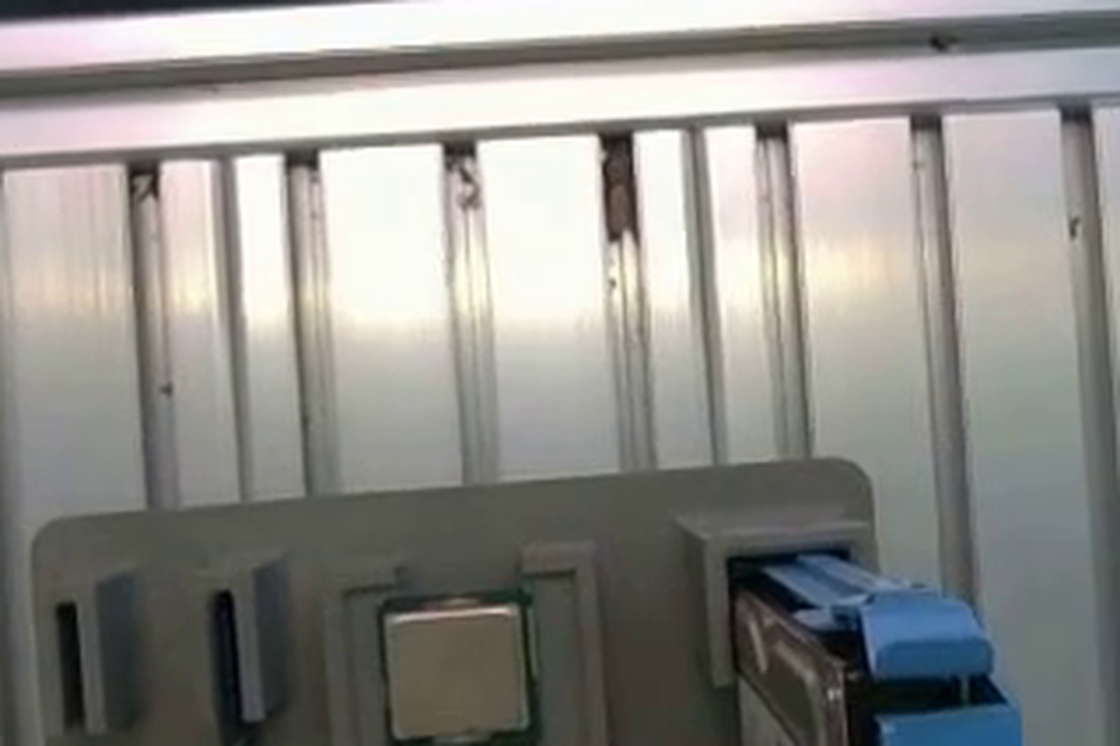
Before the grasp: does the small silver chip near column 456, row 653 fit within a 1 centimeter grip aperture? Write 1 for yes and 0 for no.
0

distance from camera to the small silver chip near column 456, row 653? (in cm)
33.0

